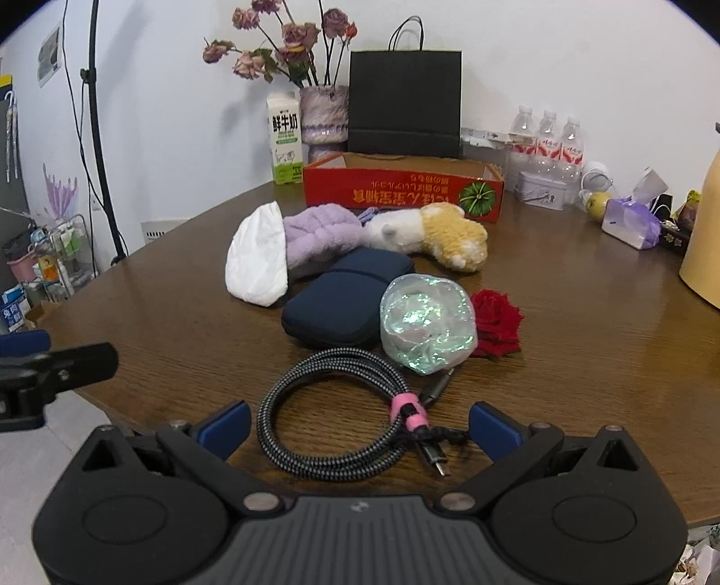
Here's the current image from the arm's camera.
### From the camera, how far is the spot at pixel (537, 70)?
20.8 inches.

### Range to the spot at pixel (398, 326)?
7.4 inches.

### i need the depth for the spot at pixel (122, 173)
41.2 inches.

